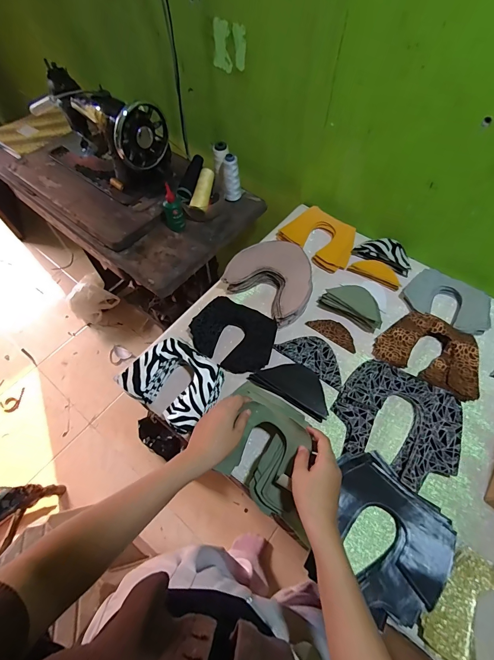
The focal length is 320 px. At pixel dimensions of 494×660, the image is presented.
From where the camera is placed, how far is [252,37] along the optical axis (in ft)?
2.053

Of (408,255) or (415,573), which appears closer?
(415,573)

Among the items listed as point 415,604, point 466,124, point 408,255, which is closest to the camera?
point 415,604

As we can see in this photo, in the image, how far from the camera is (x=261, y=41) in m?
0.620

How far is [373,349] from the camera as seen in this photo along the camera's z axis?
61.2cm

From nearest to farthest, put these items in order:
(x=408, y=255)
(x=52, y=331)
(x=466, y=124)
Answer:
(x=466, y=124)
(x=408, y=255)
(x=52, y=331)

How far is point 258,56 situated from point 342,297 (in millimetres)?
512

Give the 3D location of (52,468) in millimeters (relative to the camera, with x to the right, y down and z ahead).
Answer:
(-732, 522, 1201)

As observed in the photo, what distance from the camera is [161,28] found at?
0.749 metres

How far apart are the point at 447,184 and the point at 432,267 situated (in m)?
0.182

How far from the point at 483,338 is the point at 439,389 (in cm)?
16.9

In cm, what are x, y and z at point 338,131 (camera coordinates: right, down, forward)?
(18.3, -39.6, 63.7)

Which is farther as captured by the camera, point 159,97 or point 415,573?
point 159,97

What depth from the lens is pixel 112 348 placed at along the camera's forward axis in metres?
1.426

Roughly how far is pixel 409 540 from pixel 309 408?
0.226 metres

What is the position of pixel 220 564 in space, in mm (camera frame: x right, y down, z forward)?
(-42, 381, 518)

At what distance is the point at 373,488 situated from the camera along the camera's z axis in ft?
1.587

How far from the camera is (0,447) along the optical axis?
1243mm

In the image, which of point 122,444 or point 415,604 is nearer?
point 415,604

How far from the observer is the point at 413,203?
63.4 cm

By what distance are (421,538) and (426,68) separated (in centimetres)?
69.3

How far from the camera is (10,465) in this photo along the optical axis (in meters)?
1.211

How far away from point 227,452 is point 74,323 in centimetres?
133.1
